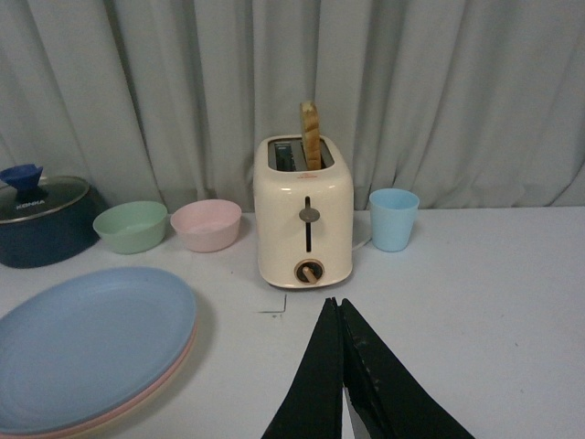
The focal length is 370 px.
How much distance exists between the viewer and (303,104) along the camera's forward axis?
50.3cm

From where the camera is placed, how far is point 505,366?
0.391m

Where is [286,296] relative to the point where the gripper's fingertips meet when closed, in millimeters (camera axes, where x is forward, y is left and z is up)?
(399, 17, -77)

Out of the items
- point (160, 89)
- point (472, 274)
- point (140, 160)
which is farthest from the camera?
point (140, 160)

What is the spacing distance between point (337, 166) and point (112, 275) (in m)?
0.338

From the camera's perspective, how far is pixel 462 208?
2.331 ft

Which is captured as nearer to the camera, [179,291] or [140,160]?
[179,291]

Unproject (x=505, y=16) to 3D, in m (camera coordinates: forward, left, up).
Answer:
(0.520, -0.307, 0.300)

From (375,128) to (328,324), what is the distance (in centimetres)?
57.5

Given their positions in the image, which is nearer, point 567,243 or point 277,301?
point 277,301

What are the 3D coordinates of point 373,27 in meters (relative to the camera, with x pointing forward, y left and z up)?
(0.531, -0.118, 0.288)

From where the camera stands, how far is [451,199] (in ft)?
2.294

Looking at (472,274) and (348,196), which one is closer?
(348,196)

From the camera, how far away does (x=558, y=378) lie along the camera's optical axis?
0.377 metres

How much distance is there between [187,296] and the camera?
44.2cm

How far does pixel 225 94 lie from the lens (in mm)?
569

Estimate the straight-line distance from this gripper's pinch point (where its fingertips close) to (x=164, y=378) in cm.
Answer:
30.7

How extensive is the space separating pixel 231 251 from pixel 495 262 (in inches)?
16.38

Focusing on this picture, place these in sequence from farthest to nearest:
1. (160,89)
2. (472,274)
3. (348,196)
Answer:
(160,89) → (472,274) → (348,196)

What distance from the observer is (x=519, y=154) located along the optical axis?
2.069 ft

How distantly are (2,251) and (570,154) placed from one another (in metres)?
0.953

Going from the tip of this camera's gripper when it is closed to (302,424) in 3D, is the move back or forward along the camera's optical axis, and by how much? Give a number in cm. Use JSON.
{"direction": "back", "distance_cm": 4.0}

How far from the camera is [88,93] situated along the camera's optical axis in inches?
22.26

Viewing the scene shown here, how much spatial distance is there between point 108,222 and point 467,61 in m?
0.645

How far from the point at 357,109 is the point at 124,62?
373 millimetres

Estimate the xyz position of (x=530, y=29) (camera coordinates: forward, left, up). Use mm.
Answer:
(522, -344, 281)

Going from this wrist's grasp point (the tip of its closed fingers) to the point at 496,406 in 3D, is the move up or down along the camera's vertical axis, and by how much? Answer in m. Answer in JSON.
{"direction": "down", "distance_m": 0.156}
